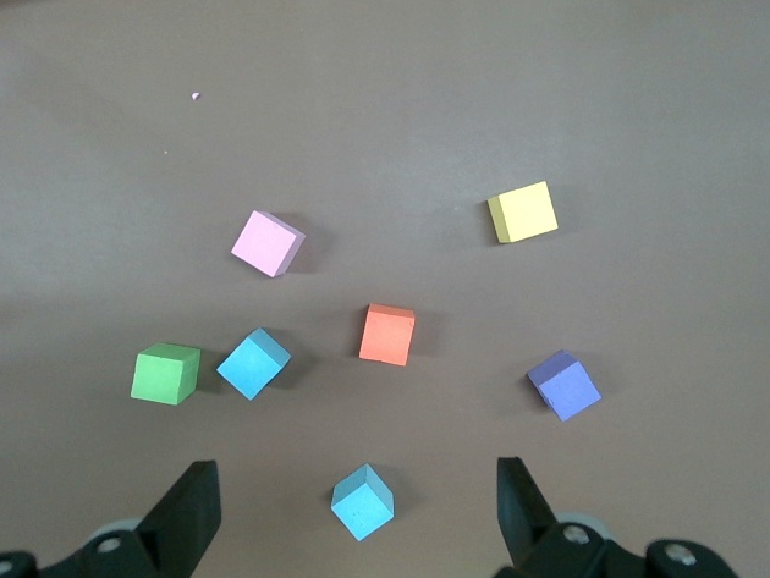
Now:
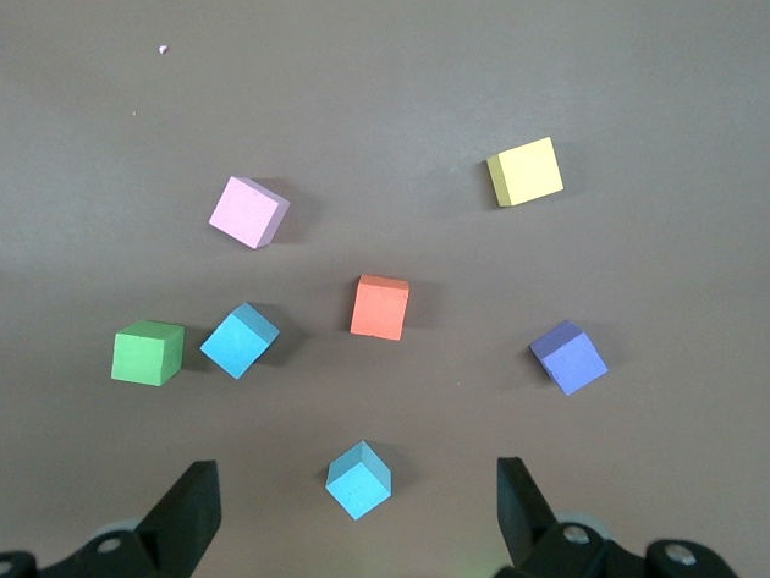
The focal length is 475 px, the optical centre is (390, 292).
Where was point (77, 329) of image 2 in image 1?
[99, 350]
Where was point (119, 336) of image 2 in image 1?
[140, 357]
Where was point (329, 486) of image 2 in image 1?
[334, 508]
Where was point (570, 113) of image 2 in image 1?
[563, 159]
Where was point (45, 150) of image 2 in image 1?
[82, 183]
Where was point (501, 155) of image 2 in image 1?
[501, 196]
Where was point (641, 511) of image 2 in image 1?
[635, 538]
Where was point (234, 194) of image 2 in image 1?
[255, 227]
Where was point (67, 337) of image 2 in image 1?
[89, 358]
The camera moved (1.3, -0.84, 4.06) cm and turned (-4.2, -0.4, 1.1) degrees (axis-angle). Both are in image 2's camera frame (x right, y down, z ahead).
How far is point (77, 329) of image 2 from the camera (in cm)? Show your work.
Same point in image 1: (99, 350)
Lens distortion: small
Corrected for the turn = (99, 350) rotated by (4.2, 0.4, -1.1) degrees = (106, 320)
Parallax in x = 106 − 77 = 29 px
Pixels from centre = 106 − 390 = -284 px
Depth = (focal length × move right − pixels from centre × move ahead) / parallax = (475 × 1.3 − (-284) × 4.06) / 29 = (617.5 − (-1153.04)) / 29 = 1770.54 / 29 = 61.1 cm
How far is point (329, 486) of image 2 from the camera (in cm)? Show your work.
Same point in image 1: (334, 508)
Lens distortion: small
Corrected for the turn = (334, 508) rotated by (4.2, 0.4, -1.1) degrees = (343, 468)
Parallax in y = 468 − 486 = -18 px
Pixels from centre = 468 − 292 = 176 px
Depth = (focal length × move down − pixels from centre × move ahead) / parallax = (475 × (-0.84) − 176 × 4.06) / (-18) = (-399 − 714.56) / (-18) = -1113.56 / (-18) = 61.9 cm
